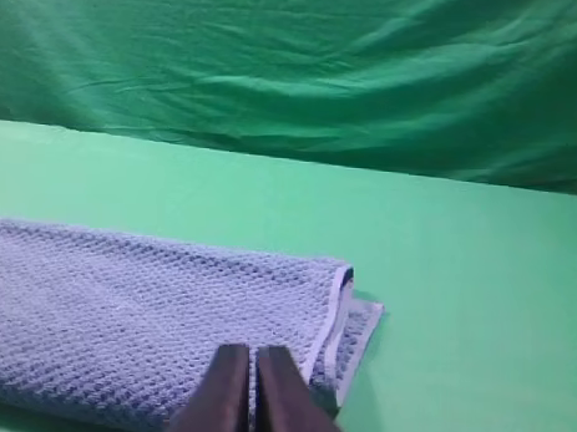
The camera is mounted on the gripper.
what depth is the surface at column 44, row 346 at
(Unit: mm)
Somewhere near 422 millimetres.
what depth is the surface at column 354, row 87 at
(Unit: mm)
Somewhere near 763 millimetres.
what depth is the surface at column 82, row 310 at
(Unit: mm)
Somewhere near 463 millimetres.
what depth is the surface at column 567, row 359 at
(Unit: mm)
Somewhere near 464 millimetres.
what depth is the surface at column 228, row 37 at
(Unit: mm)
Somewhere near 793 millimetres.
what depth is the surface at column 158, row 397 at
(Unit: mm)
Somewhere near 378 millimetres.
